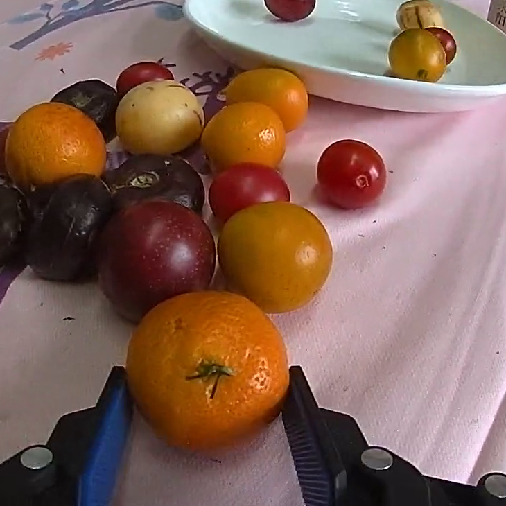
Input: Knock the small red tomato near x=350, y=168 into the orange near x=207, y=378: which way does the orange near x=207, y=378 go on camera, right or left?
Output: left
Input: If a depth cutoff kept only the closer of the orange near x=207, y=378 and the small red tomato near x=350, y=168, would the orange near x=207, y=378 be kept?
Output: yes
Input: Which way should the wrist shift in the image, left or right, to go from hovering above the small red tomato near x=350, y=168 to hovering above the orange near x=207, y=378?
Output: left
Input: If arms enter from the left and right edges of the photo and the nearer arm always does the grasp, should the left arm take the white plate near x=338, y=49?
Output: no
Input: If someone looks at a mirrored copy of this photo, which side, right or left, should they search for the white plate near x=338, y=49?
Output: left
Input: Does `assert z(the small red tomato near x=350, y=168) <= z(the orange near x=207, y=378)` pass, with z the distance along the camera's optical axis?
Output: no
